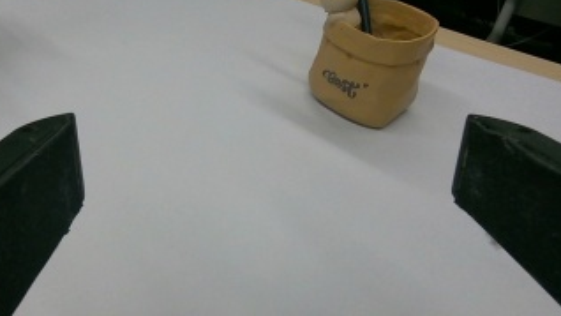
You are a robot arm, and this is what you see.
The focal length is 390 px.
Would the tan pouch go between two walls 12 cm apart?

Yes

For this image, determine the depth of the tan pouch. Tell me briefly.

About 26.9 cm from the camera.

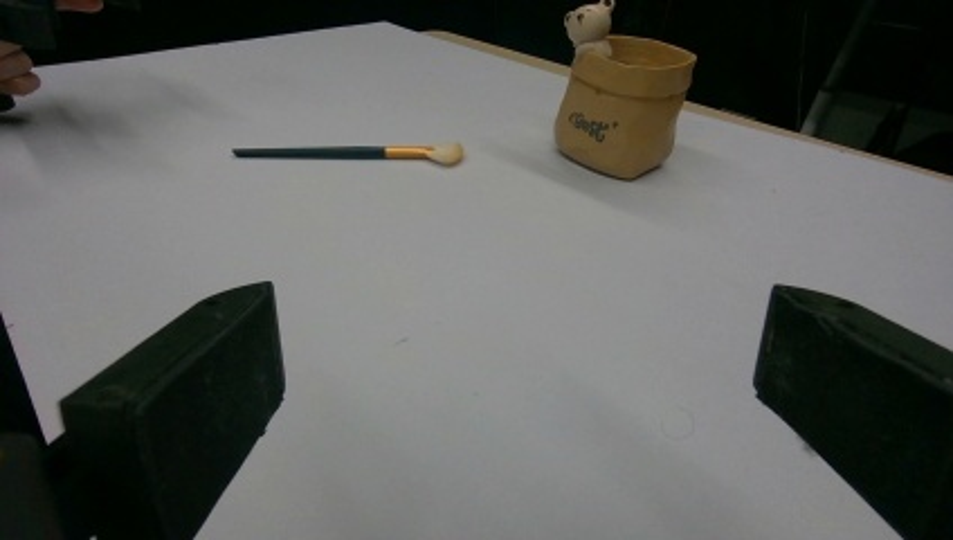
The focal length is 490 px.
For this image, determine the depth of the makeup brush. Tell me briefly.

About 34.7 cm from the camera.

